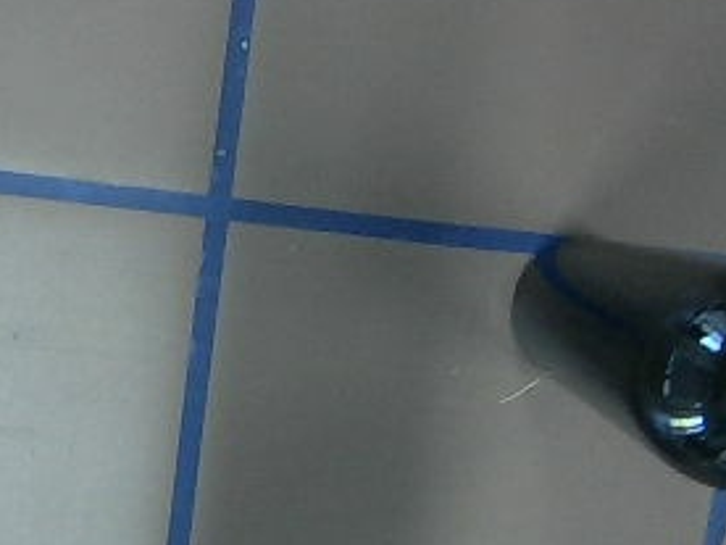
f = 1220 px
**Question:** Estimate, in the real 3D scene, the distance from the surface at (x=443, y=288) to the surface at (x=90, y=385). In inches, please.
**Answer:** It's about 6.2 in.

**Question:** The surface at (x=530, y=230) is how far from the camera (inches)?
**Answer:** Depth: 21.2 in.

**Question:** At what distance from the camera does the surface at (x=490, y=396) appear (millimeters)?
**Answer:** Its depth is about 544 mm.

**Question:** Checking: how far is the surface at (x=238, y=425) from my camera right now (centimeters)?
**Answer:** That's 52.8 cm.

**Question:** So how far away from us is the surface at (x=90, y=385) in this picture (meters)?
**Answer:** The depth is 0.516 m.

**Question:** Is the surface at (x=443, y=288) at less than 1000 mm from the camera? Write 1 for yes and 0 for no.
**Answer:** 1

